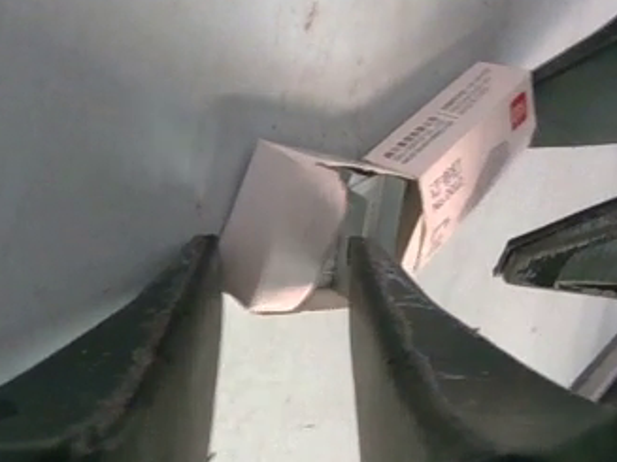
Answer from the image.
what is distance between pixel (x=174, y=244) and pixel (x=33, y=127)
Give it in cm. ~4.0cm
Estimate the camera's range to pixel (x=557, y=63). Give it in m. About 0.208m from the camera.
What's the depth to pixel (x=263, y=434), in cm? That's 19.6cm.
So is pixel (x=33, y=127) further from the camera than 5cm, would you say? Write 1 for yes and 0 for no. 1
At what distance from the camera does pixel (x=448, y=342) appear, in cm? Estimated at 9.5cm.
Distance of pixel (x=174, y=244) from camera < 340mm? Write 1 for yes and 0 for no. 1
